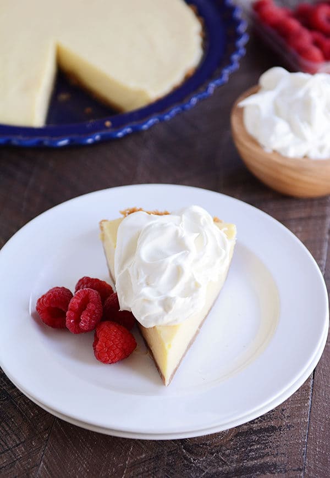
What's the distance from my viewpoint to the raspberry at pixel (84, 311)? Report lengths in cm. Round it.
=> 45 centimetres
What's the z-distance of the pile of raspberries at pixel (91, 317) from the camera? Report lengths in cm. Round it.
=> 46 centimetres
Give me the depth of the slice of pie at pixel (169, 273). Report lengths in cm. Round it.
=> 44 centimetres
